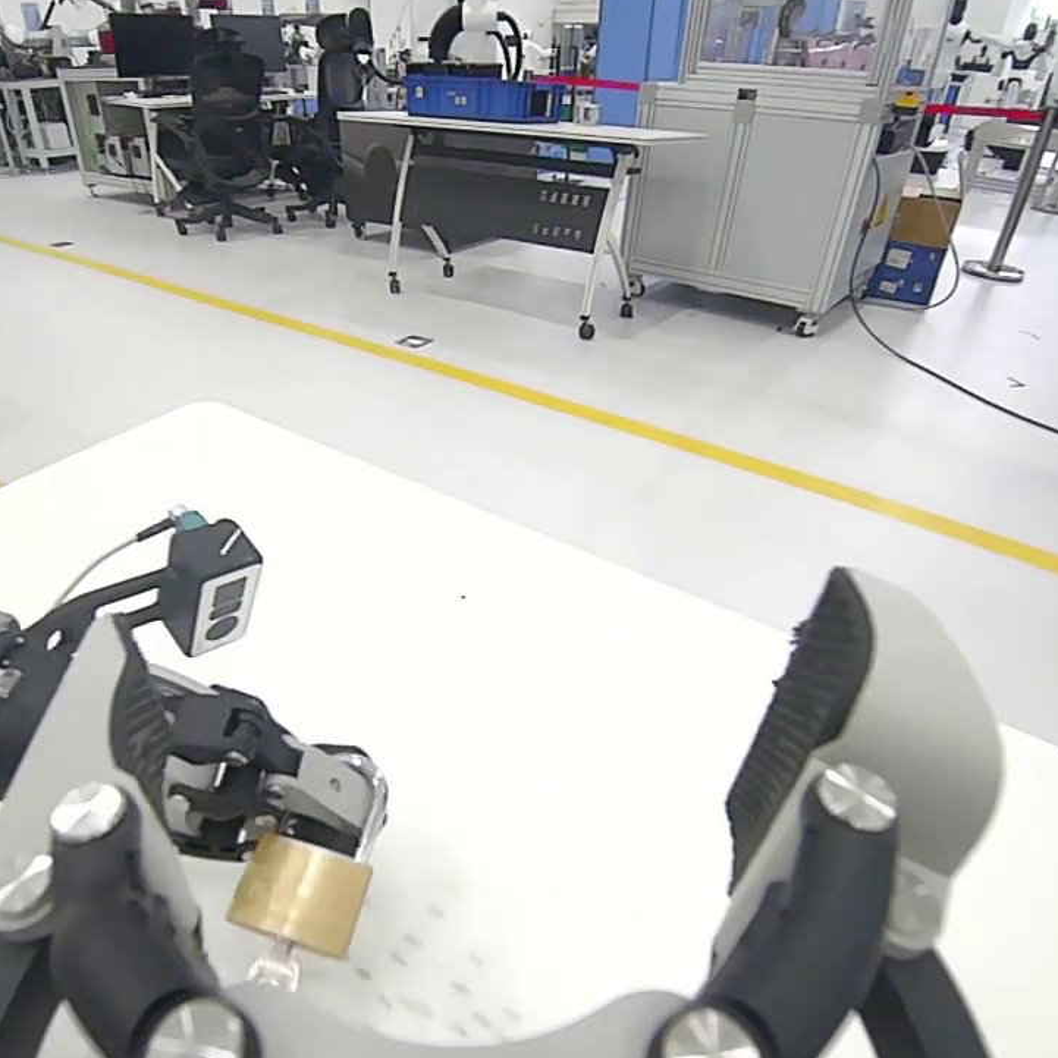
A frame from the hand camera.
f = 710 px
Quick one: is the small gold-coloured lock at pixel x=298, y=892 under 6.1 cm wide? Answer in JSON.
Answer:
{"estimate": true}
